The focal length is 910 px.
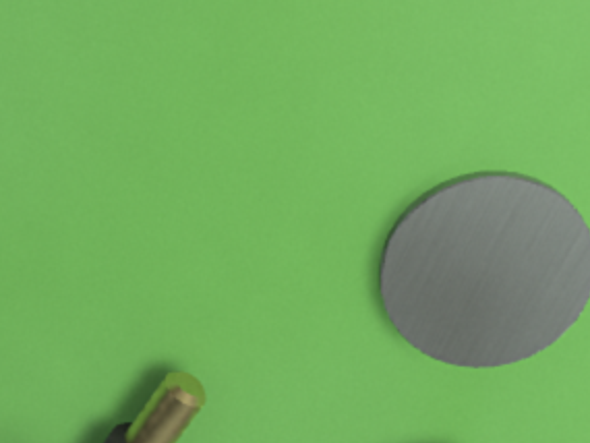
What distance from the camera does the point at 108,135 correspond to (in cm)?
9.8

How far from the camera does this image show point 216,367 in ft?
0.361

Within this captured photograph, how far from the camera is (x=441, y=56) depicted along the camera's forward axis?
0.312 feet

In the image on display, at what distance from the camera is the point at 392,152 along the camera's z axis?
0.325ft

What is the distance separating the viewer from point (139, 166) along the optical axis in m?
0.099

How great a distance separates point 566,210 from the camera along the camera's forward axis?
0.100m

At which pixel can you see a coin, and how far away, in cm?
[487, 270], 10.3 cm

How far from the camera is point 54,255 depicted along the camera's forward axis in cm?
10.3
